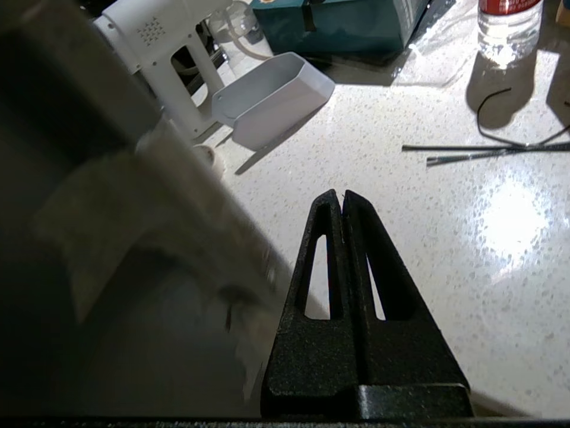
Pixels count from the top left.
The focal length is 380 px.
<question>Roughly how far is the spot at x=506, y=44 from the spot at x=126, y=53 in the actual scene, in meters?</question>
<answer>Looks like 0.421 m.</answer>
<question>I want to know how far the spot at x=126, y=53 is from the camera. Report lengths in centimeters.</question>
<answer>It's roughly 44.6 cm from the lens.</answer>
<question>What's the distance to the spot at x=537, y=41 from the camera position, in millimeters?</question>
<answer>408 mm, roughly.</answer>
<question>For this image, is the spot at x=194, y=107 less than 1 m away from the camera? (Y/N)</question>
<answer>Y</answer>
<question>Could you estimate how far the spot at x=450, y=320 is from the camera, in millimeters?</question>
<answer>I'd say 306 mm.</answer>
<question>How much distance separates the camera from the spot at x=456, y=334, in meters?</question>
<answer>0.299 m.</answer>
